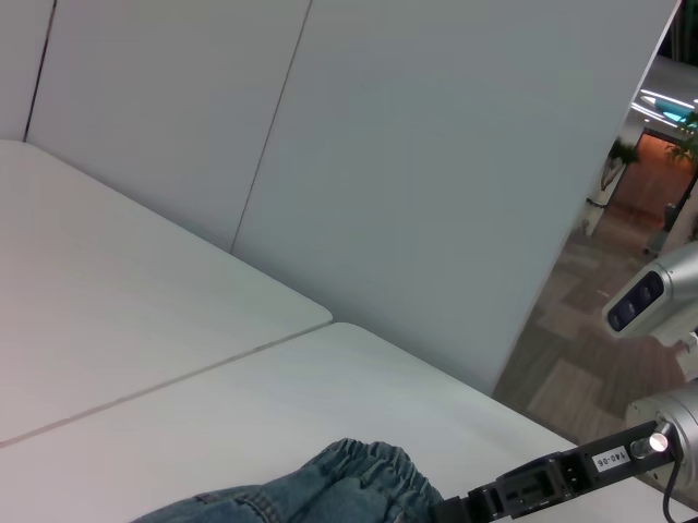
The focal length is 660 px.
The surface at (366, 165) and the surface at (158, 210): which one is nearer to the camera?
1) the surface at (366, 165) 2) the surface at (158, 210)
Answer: 1) the surface at (366, 165)
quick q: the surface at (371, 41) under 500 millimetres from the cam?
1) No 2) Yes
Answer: 1) No
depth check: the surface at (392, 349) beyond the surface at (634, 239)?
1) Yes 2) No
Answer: 2) No
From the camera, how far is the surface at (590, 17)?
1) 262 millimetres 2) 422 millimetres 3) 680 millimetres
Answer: 3) 680 millimetres
